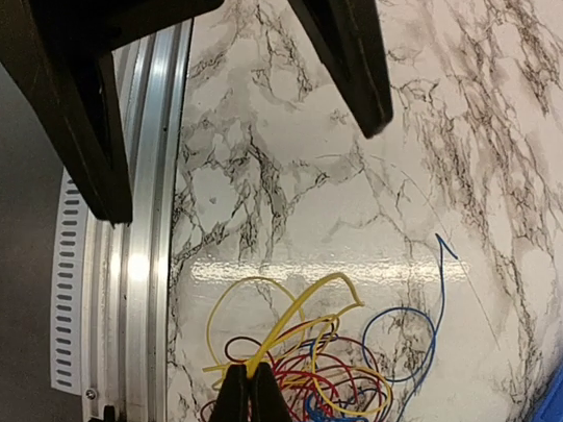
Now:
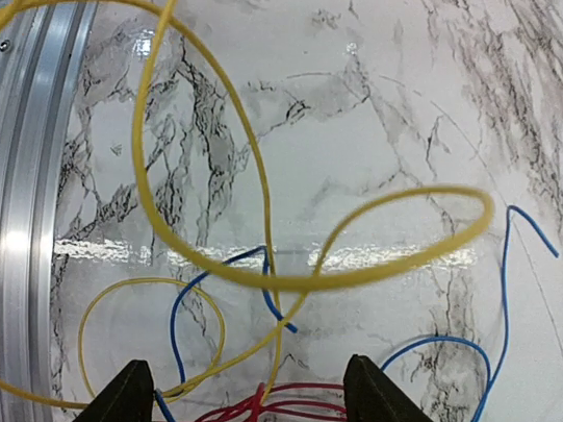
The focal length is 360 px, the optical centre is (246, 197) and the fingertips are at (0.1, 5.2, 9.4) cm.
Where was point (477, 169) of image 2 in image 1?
[427, 210]
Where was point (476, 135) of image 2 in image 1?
[428, 190]
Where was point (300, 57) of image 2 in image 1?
[323, 144]
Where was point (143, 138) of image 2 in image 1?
[229, 193]
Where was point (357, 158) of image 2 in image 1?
[355, 207]
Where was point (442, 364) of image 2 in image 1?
[407, 323]
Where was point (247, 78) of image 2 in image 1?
[292, 158]
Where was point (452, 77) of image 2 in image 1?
[415, 153]
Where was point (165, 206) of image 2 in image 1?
[247, 235]
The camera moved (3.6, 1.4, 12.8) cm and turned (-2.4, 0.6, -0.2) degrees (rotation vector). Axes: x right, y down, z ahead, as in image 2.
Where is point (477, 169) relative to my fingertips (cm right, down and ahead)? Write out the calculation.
In image 1: (427, 210)
Lens distortion: too large to triangulate
Depth ≈ 15.5 cm
Right of the camera ≈ 11.7 cm
Down from the camera ≈ -1.4 cm
From the fingertips = (right, down, depth) - fingertips = (11.7, -1.4, 15.5) - (0.1, 5.2, 9.4) = (11.6, -6.6, 6.1) cm
Between the fingers? no
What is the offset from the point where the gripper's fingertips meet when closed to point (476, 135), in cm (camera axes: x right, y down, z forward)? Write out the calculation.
In image 1: (428, 190)
Lens distortion: too large to triangulate
Depth ≈ 15.8 cm
Right of the camera ≈ 11.9 cm
Down from the camera ≈ -3.2 cm
From the fingertips = (right, down, depth) - fingertips = (11.9, -3.2, 15.8) - (0.1, 5.2, 9.4) = (11.8, -8.4, 6.4) cm
Between the fingers? no
